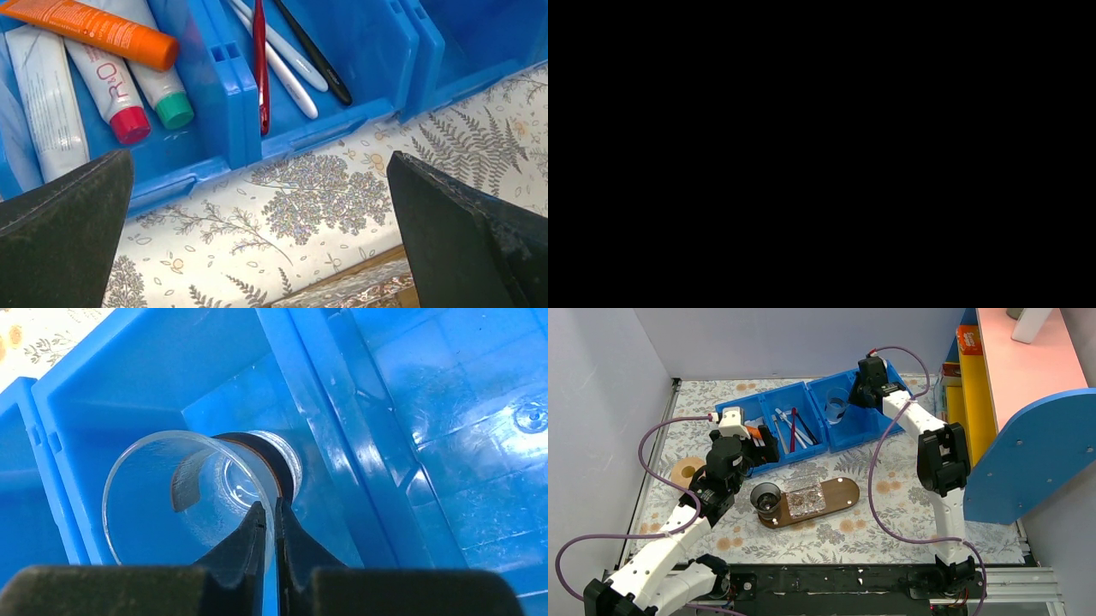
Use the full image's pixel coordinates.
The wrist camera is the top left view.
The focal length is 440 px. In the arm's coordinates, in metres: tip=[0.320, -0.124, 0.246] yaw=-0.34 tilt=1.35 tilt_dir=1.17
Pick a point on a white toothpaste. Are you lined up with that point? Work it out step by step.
White toothpaste: at (100, 78)
Where the gripper would land if lowered straight down: (187, 256)
Offset right in the image ≈ -0.084 m
Offset up in the image ≈ 0.129 m
Image right, in the arm's axes = (cos(yaw), sin(yaw)) = (cos(-0.34), sin(-0.34)) = (0.943, -0.333)
Image up, in the arm's axes = (-sin(yaw), cos(yaw)) = (0.333, 0.943)
Move = offset right · image right + offset up · image up = -0.084 · (0.943, -0.333) + 0.129 · (0.333, 0.943) = (-0.036, 0.150) m
New position = tip + move = (0.320, -0.124) + (-0.036, 0.150) = (0.284, 0.026) m
Distance to move = √((-0.036)² + 0.150²) = 0.154 m
Lined up (within 0.02 m)? 0.154 ≥ 0.02, so no
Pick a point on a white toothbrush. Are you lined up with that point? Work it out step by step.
White toothbrush: at (272, 50)
Where the gripper would land if lowered straight down: (187, 256)
Offset right in the image ≈ 0.062 m
Offset up in the image ≈ 0.186 m
Image right, in the arm's axes = (cos(yaw), sin(yaw)) = (cos(-0.34), sin(-0.34)) = (0.943, -0.333)
Image up, in the arm's axes = (-sin(yaw), cos(yaw)) = (0.333, 0.943)
Move = offset right · image right + offset up · image up = 0.062 · (0.943, -0.333) + 0.186 · (0.333, 0.943) = (0.120, 0.155) m
New position = tip + move = (0.320, -0.124) + (0.120, 0.155) = (0.440, 0.031) m
Distance to move = √(0.120² + 0.155²) = 0.196 m
Lined up (within 0.02 m)? 0.196 ≥ 0.02, so no
